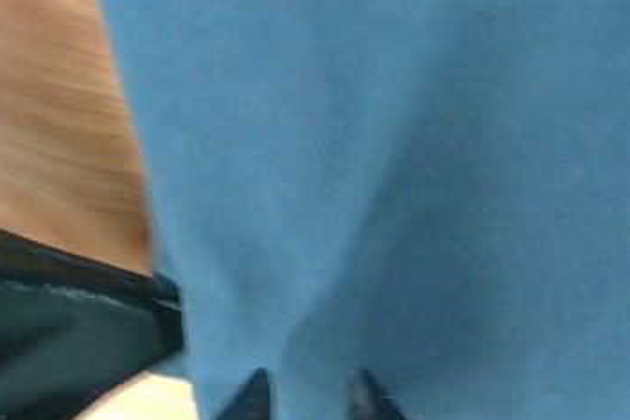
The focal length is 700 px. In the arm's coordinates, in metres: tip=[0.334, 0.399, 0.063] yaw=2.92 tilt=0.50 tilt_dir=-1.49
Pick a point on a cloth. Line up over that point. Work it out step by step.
Cloth: pixel (530, 144)
Spot straight below the gripper: (321, 362)
Error right in the picture ≈ 0.042 m
Error up in the picture ≈ 0.049 m
Picture right, in the arm's axes = (cos(yaw), sin(yaw)) = (cos(2.92), sin(2.92)) = (-0.976, 0.220)
Picture up, in the arm's axes = (-sin(yaw), cos(yaw)) = (-0.220, -0.976)
Move = error right × picture right + error up × picture up = 0.042 × (-0.976, 0.220) + 0.049 × (-0.220, -0.976) = (-0.052, -0.039) m
Goal = tip + move = (0.334, 0.399) + (-0.052, -0.039) = (0.282, 0.360) m
Distance to move = √((-0.052)² + (-0.039)²) = 0.065 m
Lined up already (within 0.02 m)? 0.065 ≥ 0.02, so no
